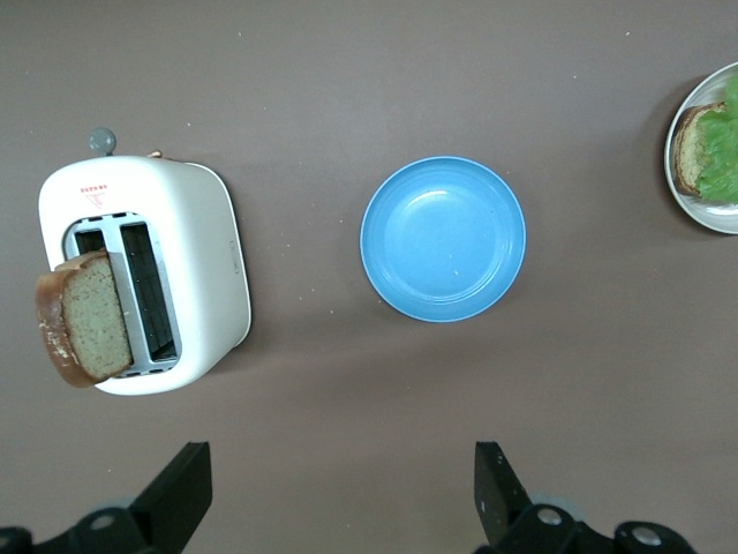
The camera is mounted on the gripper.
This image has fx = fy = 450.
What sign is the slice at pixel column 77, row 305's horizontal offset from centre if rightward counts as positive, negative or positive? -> Negative.
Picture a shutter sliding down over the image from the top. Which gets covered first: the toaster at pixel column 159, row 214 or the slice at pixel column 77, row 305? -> The toaster.
